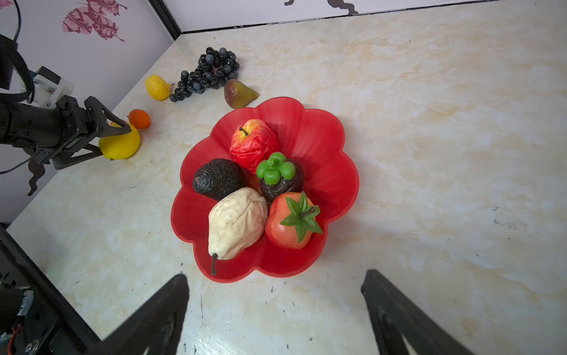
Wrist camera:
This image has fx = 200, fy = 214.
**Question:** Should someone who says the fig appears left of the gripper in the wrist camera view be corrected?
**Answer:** No

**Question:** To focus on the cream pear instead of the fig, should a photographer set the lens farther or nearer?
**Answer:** Nearer

